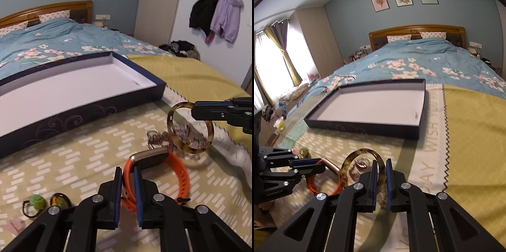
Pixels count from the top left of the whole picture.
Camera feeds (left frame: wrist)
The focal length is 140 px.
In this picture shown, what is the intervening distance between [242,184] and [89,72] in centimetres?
33.3

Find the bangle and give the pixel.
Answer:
(210,133)

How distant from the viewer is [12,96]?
8.13 inches

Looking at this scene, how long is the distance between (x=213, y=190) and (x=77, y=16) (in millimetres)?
2320

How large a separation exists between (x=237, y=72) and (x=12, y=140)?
174.6cm

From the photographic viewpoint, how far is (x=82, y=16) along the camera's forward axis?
1.58 meters

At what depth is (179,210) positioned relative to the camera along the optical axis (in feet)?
0.20

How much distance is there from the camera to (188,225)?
0.194 ft

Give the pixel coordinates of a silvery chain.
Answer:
[163, 137]

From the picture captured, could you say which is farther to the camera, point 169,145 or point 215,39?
point 215,39

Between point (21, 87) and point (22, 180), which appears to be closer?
point (22, 180)

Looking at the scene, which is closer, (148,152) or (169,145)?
(148,152)

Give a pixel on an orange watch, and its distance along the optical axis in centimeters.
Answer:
[181, 177], 13.5 centimeters

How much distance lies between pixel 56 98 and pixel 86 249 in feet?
0.72

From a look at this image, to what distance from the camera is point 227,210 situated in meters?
0.11

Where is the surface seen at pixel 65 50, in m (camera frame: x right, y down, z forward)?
(-0.344, -0.434, 0.681)

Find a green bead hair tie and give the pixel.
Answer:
(38, 201)

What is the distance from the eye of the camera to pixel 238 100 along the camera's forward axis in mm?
147

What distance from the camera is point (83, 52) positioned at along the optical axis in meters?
0.68

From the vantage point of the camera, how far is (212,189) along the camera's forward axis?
12.9 centimetres

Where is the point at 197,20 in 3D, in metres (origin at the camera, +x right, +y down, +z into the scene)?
(0.792, -1.208, 1.136)
